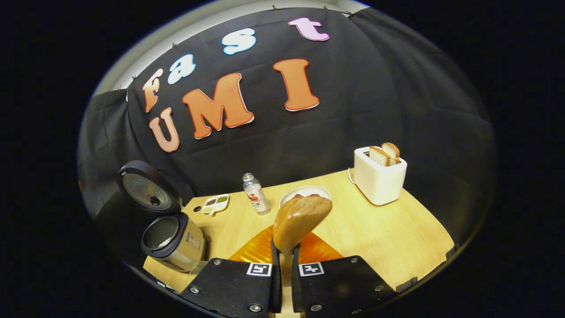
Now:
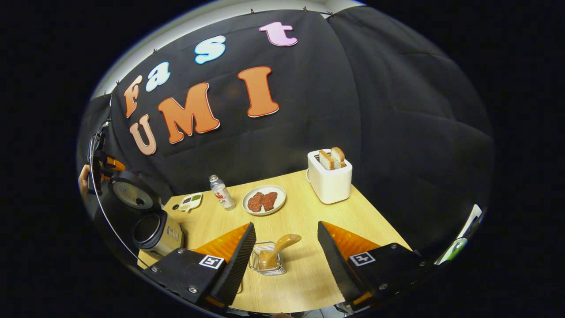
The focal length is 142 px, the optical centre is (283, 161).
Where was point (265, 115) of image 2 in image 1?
[304, 109]
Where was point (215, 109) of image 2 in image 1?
[248, 101]
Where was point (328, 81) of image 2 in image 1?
[365, 76]
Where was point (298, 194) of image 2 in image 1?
[344, 196]
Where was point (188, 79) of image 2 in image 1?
[217, 71]
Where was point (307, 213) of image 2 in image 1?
[357, 215]
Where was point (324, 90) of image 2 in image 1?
[362, 85]
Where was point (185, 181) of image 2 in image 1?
[210, 181]
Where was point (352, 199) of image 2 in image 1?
[402, 200]
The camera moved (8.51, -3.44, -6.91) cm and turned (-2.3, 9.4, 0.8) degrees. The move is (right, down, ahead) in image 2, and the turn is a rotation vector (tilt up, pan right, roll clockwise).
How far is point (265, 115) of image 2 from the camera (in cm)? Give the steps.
In image 1: (304, 109)
Lens distortion: too large to triangulate
Depth by eye ≈ 67.1 cm
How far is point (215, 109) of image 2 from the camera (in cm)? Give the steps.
In image 1: (248, 101)
Lens distortion: too large to triangulate
Depth by eye ≈ 61.7 cm
